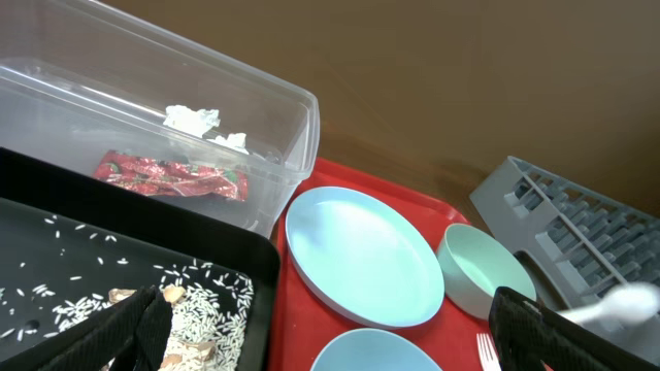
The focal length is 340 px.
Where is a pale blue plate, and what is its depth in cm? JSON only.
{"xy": [365, 262], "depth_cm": 36.2}
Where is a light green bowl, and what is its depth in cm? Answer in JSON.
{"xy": [480, 267], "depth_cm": 43.2}
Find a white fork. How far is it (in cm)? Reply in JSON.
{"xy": [485, 343], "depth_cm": 33.2}
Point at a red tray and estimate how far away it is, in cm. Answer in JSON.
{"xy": [307, 324], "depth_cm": 27.7}
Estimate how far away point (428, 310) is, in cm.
32.4
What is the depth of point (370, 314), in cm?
30.8
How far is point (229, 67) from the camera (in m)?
0.373
